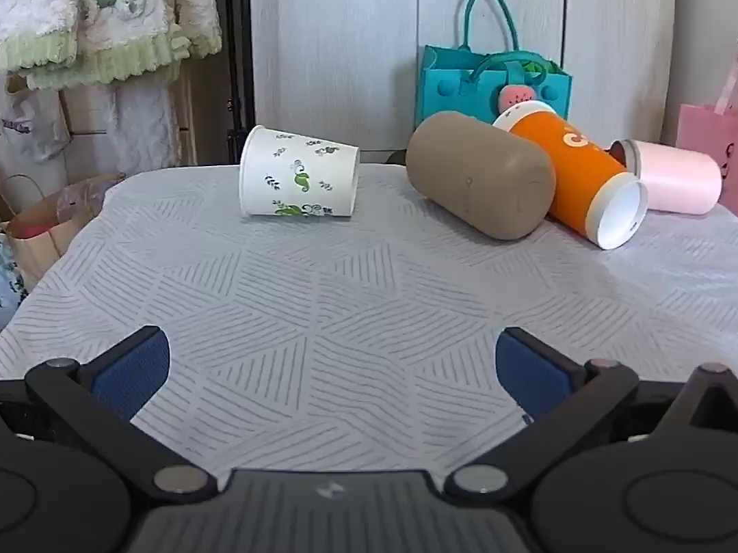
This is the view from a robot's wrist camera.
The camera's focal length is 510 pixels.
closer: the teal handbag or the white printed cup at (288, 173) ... The white printed cup.
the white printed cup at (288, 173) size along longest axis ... 8.3cm.
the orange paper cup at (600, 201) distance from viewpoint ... 32.5cm.
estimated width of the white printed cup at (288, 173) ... 5.8cm.
